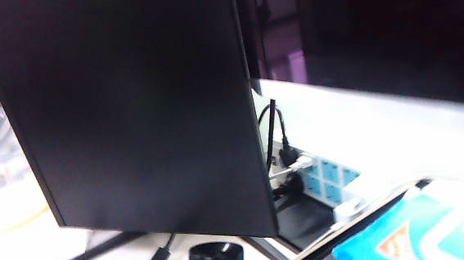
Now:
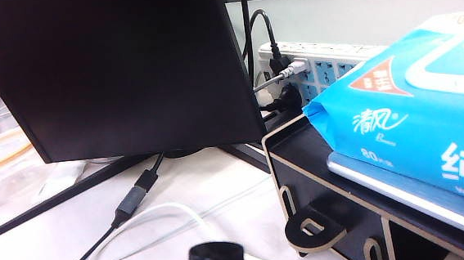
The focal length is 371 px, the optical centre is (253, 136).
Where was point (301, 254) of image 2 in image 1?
out of view
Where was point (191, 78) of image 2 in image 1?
[219, 178]
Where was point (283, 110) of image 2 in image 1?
[287, 194]
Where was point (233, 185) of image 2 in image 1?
out of view
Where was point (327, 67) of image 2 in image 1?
[333, 168]
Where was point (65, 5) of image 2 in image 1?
[114, 104]
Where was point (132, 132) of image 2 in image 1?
[153, 212]
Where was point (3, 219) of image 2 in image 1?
out of view
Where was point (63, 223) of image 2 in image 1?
out of view
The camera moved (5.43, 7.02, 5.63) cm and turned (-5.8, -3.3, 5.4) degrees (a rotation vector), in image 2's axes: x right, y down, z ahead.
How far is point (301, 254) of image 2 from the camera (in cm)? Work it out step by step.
In image 1: out of view, so can't triangulate
Depth by eye ~ 32.2 cm
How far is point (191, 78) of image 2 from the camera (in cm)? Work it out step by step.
In image 1: (219, 178)
Lens distortion: small
Corrected for the turn = (219, 178) rotated by (5.8, 3.3, -5.4) degrees = (243, 142)
Disparity in y = 142 - 78 = 64 px
Pixels from centre = 142 - 136 = 6 px
Depth = (focal length * move down - pixels from centre * move ahead) / disparity = (371 * 7.02 - 6 * 5.63) / 64 = (2604.42 - 33.78) / 64 = 2570.64 / 64 = 40.2 cm
